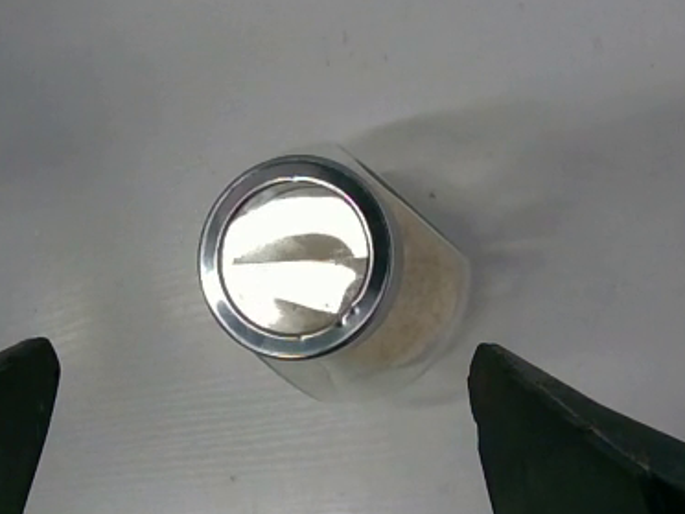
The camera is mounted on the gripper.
the silver-lidded jar left or right of hand:
right
the silver-lidded jar along-axis distance ahead of gripper:
66 millimeters
